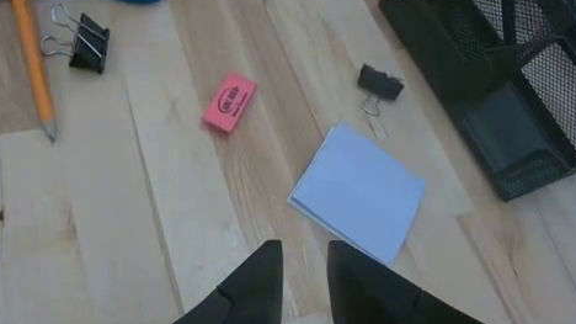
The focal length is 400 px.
**Question:** What is the depth value of point (347, 181)? (in centimeters) Reply in plain English.
**Answer:** The camera is separated from point (347, 181) by 27.1 cm.

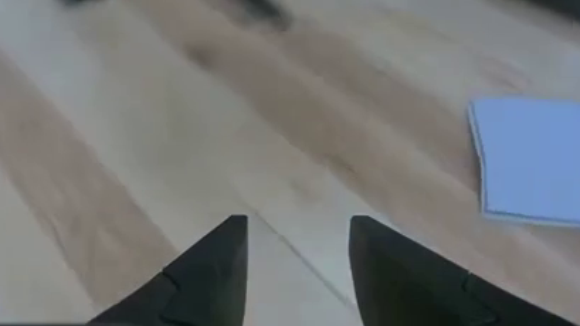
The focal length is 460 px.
**Question:** What is the depth value of point (450, 24)? (in centimeters) Reply in plain English.
**Answer:** The camera is separated from point (450, 24) by 31.2 cm.

